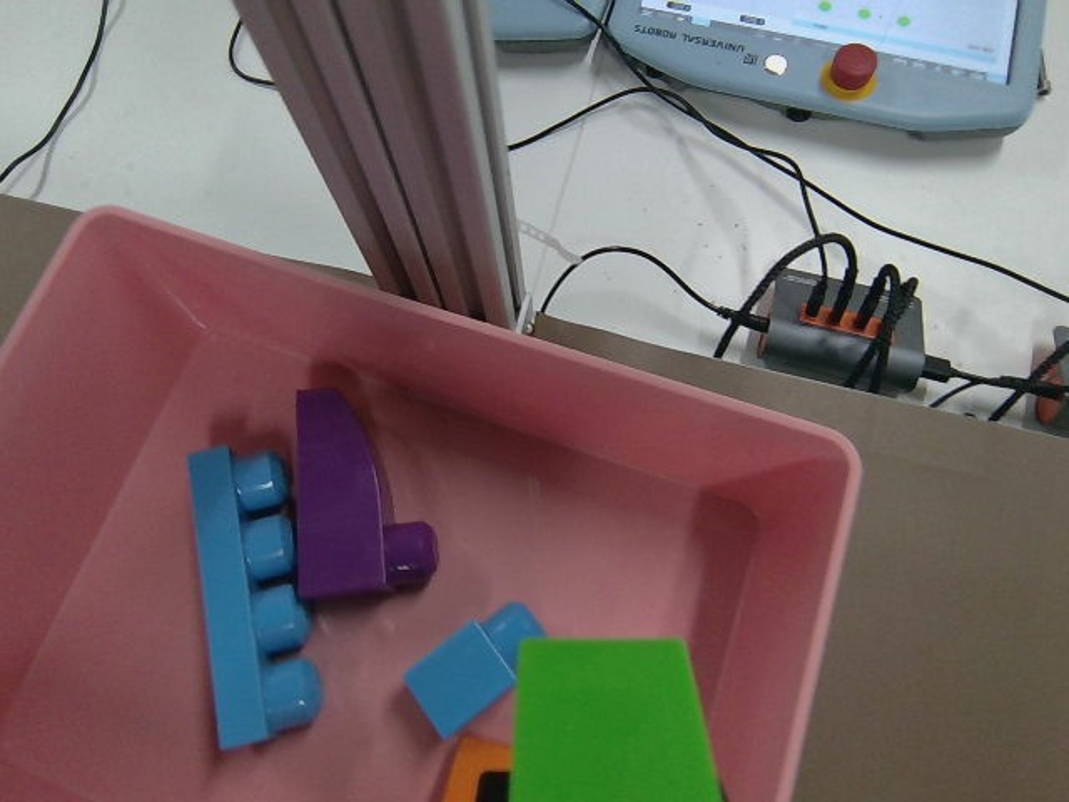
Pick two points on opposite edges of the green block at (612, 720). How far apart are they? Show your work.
Physical size ~ 2.6 cm
Opposite edges: (516, 720), (704, 720)
Size in pixels = 704 - 516 = 188 px
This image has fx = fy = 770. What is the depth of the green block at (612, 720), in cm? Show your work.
Depth = focal length * physical size / size in pixels = 770 * 2.6 / 188 = 10.6 cm
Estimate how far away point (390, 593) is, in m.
0.364
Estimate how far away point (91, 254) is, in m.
0.324
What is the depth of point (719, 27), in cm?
56.1
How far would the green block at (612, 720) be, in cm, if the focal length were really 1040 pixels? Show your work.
Depth = focal length * physical size / size in pixels = 1040 * 2.6 / 188 = 14.4 cm
